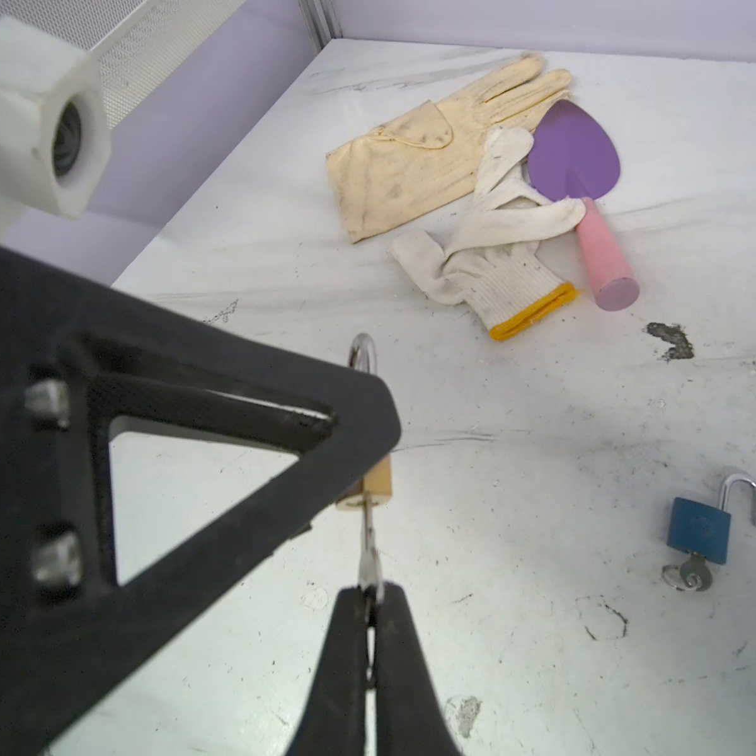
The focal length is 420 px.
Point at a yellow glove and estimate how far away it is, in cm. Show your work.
Pixel: (404, 169)
Opposite edges: (337, 199), (567, 91)
Size in pixels = sqrt((567 - 337)**2 + (199 - 91)**2) = 254 px
True size ~ 23.5 cm
Depth = focal length * true size / size in pixels = 420 * 23.5 / 254 = 38.9 cm
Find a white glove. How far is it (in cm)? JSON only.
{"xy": [489, 271], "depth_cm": 33.6}
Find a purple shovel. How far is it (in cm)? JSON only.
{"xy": [572, 155], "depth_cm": 36.3}
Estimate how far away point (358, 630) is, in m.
0.08
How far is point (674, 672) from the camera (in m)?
0.21
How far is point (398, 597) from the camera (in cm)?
8.7
